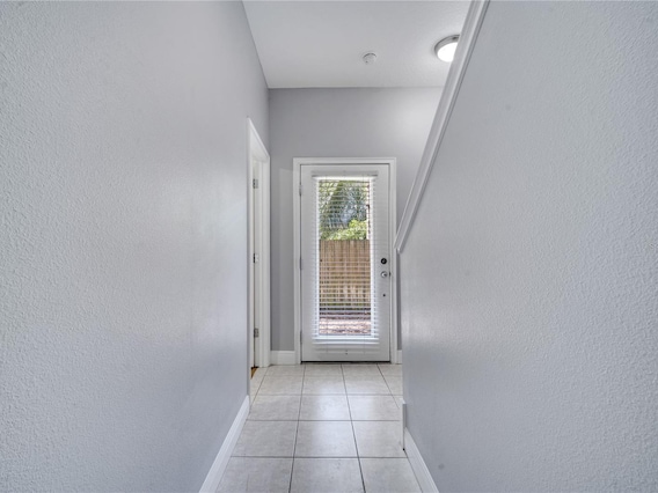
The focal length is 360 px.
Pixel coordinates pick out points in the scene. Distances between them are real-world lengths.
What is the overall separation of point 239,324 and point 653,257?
1.95 m

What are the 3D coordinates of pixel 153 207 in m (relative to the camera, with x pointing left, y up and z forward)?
(0.52, 0.11, 1.05)

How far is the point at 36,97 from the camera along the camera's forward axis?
61 cm

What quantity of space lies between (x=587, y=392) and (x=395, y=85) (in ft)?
10.9

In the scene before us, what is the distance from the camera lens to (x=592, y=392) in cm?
57

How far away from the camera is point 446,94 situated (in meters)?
1.14

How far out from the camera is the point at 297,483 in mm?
1634

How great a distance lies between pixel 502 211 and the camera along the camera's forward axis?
2.79 ft

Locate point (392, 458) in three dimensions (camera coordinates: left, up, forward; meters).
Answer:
(-0.32, -1.07, 1.83)

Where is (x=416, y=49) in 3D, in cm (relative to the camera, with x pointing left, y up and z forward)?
(-68, 154, 283)

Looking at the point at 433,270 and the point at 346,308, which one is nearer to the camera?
the point at 433,270

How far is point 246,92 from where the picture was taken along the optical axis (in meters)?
2.40

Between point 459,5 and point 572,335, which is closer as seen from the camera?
point 572,335

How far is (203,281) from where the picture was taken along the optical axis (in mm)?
1476

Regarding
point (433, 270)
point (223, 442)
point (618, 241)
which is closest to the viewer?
point (618, 241)

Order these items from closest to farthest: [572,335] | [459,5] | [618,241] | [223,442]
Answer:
[618,241] < [572,335] < [223,442] < [459,5]

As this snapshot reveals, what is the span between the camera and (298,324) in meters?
3.40

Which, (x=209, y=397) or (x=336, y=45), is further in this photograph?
(x=336, y=45)

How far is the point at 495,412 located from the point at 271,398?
1.99 metres

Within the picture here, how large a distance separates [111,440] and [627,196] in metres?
1.09

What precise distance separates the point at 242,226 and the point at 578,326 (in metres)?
1.94

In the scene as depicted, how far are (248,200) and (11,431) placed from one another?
198cm

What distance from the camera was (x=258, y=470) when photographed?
172cm
